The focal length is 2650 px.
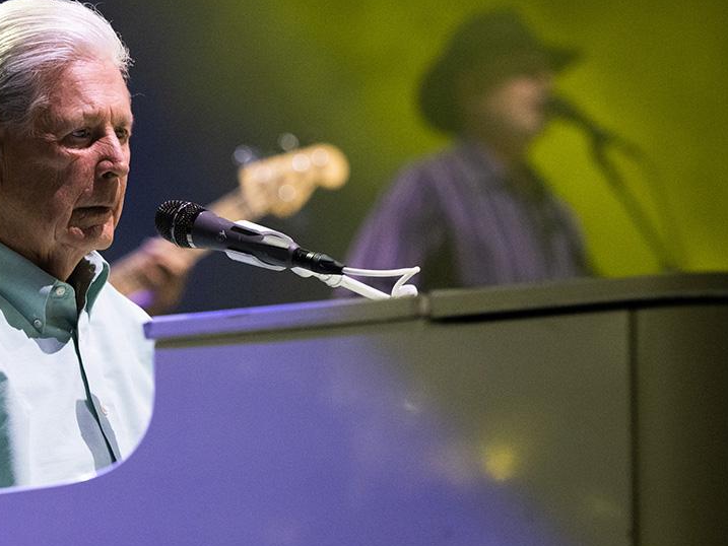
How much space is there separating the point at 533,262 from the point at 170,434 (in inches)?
271

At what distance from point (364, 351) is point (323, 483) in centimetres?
12

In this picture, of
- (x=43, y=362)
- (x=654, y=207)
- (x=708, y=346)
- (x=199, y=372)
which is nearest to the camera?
(x=708, y=346)

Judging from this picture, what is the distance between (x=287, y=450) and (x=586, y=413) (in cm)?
33

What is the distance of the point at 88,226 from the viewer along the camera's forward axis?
140 inches

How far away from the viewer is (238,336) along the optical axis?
236 centimetres

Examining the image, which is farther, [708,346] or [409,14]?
[409,14]

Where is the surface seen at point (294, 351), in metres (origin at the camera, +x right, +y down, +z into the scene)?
(-0.06, 0.07, 2.29)

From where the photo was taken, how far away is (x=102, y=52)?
142 inches

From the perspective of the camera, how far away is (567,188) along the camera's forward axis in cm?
946

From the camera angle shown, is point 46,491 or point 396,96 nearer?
point 46,491

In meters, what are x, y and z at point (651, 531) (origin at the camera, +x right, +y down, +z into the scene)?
(0.21, 0.19, 1.99)

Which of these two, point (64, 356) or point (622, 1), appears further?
point (622, 1)

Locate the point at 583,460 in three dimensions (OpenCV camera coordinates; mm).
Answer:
(167, 143, 2030)

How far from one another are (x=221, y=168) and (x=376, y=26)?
2.87 ft

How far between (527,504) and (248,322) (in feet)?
1.23

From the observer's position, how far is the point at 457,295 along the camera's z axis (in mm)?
2146

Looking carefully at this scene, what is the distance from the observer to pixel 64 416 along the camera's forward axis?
10.7 feet

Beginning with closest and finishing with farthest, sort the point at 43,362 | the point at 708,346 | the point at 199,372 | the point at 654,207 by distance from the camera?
1. the point at 708,346
2. the point at 199,372
3. the point at 43,362
4. the point at 654,207

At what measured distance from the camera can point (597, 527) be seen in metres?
2.01

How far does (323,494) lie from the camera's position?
87.8 inches

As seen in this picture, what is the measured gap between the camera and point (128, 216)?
949 cm

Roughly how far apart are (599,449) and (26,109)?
5.49 ft
